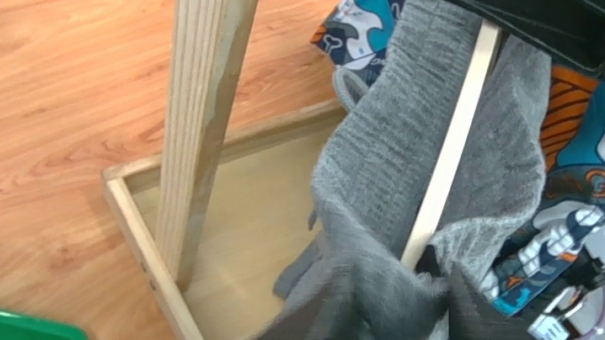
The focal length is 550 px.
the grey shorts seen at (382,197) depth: 0.206 metres
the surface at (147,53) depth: 0.756 metres
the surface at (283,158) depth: 0.720 metres
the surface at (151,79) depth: 0.738 metres
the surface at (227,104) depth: 0.327 metres
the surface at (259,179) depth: 0.696 metres
